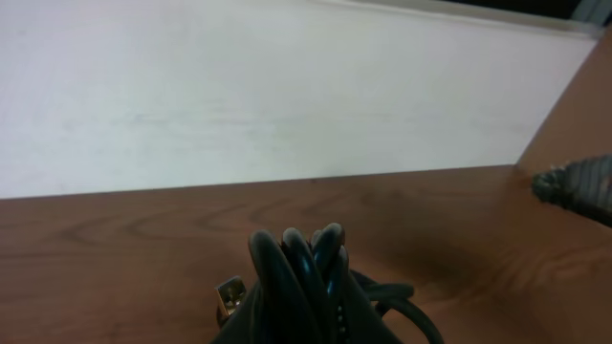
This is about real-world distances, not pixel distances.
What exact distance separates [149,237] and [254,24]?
0.383m

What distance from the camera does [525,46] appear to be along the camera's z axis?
67.8 cm

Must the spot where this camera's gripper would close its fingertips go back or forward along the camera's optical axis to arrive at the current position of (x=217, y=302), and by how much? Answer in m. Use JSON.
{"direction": "forward", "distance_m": 0.339}

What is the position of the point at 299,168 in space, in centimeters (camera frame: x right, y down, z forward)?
(-1.8, -0.8, 68.3)

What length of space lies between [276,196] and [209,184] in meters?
0.139

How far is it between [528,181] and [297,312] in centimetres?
100.4

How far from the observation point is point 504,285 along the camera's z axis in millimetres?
540

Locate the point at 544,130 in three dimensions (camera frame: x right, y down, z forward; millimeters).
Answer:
(653, -116, 848)

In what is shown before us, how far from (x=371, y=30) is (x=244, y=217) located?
0.410 metres

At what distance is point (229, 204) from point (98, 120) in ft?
0.845

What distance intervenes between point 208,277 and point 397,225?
37.1 cm

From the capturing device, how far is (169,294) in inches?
17.04

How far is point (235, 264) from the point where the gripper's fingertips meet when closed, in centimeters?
42.6

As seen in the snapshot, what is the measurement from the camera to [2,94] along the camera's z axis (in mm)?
442

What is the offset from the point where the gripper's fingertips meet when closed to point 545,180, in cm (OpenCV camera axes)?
(19.0, -2.7, 14.9)

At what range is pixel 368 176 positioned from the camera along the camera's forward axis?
2.473 ft

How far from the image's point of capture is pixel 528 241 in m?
0.651

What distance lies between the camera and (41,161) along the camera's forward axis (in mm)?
509

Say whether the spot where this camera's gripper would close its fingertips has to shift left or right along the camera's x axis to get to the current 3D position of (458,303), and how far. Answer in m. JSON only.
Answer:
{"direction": "right", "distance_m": 0.243}

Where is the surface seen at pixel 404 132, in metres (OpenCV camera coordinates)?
(0.223, -0.092, 0.716)

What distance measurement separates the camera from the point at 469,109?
2.411ft

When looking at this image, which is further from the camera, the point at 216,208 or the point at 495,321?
the point at 216,208

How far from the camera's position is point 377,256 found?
55.0cm

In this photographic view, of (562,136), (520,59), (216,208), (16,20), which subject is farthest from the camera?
(562,136)

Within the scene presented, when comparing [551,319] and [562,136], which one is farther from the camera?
[562,136]

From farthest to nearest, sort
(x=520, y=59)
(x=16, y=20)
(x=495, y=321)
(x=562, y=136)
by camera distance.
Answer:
(x=562, y=136)
(x=520, y=59)
(x=495, y=321)
(x=16, y=20)

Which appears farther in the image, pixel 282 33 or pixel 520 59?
pixel 520 59
